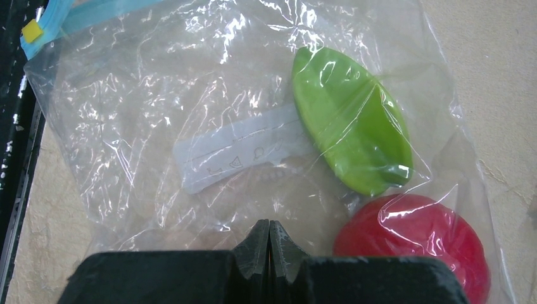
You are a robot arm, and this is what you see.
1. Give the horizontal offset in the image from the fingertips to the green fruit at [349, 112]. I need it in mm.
With respect to the gripper tips, the lateral displacement of the green fruit at [349, 112] is 42 mm right.
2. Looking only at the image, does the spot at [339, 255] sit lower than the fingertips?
Yes.
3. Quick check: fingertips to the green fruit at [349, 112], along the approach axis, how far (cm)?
In the gripper's forward direction, the gap from the tips to the green fruit at [349, 112] measures 3.4 cm.
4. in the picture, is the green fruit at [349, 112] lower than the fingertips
No.
